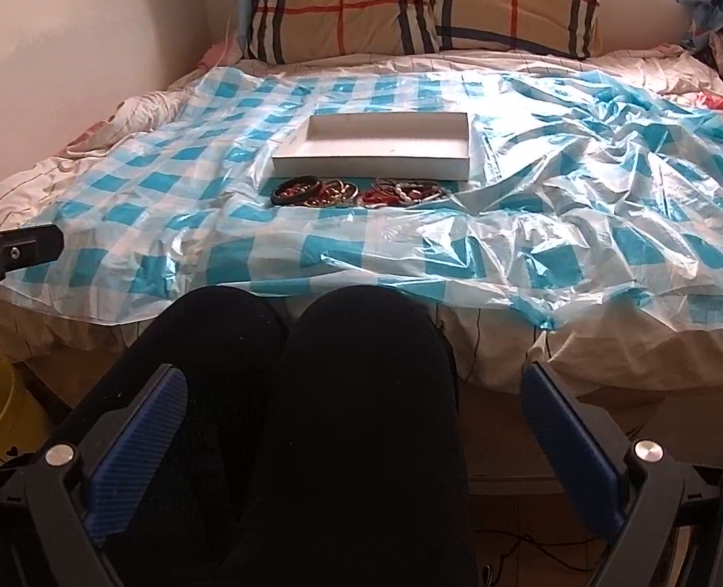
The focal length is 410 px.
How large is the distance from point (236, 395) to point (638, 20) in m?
1.656

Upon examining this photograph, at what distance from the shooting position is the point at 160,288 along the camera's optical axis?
1.377 feet

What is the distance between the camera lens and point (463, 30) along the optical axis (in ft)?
3.523

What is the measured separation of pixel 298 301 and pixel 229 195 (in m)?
0.262

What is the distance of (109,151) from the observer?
770 mm

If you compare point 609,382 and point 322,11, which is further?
point 322,11

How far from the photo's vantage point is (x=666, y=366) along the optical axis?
0.293 metres

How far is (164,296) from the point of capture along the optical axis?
416 millimetres

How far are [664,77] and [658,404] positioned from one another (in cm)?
102.3

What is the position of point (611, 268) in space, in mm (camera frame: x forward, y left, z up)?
(326, -230, 18)

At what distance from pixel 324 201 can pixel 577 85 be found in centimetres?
76.3

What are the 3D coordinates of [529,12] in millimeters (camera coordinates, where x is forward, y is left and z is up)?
(997, -550, 884)

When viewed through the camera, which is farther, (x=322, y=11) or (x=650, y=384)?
(x=322, y=11)

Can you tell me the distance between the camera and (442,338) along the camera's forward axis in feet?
1.074

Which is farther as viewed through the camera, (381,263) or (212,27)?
(212,27)

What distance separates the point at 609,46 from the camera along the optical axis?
105.6 centimetres

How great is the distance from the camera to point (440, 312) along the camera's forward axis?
1.088 ft

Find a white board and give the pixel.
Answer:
(19, 63)
